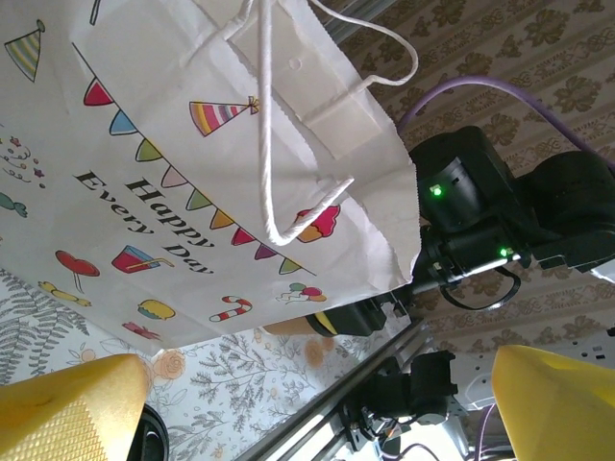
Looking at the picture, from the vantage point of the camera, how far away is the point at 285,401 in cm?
45.9

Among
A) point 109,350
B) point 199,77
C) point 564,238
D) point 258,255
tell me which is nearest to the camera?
point 199,77

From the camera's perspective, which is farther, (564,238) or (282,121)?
(564,238)

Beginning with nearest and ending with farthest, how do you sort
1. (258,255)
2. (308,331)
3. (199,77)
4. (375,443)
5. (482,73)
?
(199,77) → (258,255) → (308,331) → (375,443) → (482,73)

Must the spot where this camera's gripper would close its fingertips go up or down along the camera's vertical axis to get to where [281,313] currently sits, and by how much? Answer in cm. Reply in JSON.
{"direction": "down", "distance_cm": 2.0}

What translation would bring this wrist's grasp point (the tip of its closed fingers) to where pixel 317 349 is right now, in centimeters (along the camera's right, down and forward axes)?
(0.8, 13.6, 44.7)

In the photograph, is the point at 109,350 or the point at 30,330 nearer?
the point at 30,330

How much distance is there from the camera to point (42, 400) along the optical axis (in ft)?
0.231

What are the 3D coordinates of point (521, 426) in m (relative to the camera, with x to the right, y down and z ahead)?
(0.047, 0.044, 0.083)

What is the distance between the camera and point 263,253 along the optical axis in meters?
0.198

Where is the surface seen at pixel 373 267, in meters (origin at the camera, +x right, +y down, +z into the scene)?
(0.033, 0.019, 0.200)

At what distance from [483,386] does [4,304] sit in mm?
511

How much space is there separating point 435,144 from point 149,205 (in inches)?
8.66

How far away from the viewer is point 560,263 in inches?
11.56

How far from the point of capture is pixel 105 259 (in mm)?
231

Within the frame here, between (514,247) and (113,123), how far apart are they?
0.295m

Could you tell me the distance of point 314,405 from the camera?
0.496 meters

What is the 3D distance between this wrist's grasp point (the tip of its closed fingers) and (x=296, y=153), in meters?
0.100

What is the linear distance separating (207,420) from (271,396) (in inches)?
3.68

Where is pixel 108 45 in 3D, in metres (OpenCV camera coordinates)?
(-0.076, -0.069, 0.138)

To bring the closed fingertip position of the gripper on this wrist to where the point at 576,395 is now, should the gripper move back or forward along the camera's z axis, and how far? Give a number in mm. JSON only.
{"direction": "back", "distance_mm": 28}

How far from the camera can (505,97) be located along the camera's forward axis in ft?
2.431

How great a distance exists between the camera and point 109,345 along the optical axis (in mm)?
324

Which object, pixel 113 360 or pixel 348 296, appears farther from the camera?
pixel 348 296

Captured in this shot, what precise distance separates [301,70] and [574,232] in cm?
22.8

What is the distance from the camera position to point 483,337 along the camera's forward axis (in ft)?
2.630

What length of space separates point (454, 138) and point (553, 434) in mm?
253
